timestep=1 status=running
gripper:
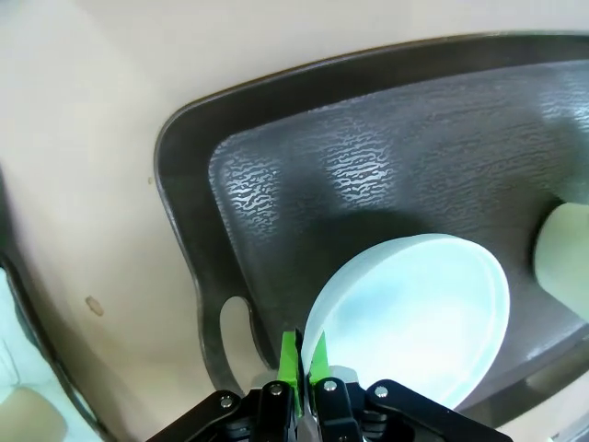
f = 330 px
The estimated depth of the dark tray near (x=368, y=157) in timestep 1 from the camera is 172 mm.
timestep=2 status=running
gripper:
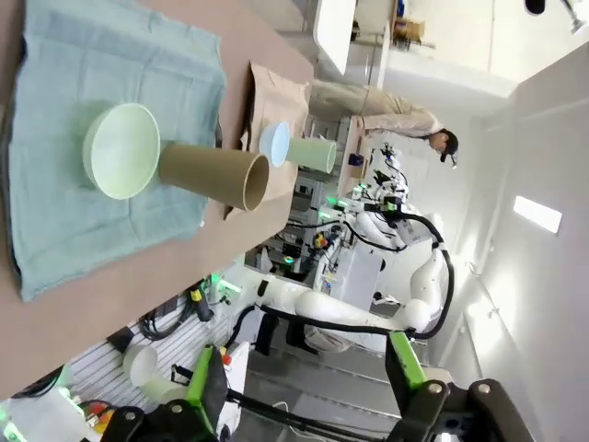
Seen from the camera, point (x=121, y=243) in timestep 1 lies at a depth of 169 mm.
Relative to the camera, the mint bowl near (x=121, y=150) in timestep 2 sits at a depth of 406 mm.
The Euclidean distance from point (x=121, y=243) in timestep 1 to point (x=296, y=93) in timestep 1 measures 124 mm.
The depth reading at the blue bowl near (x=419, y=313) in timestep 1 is 169 mm.
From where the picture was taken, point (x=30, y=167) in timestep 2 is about 291 mm away.
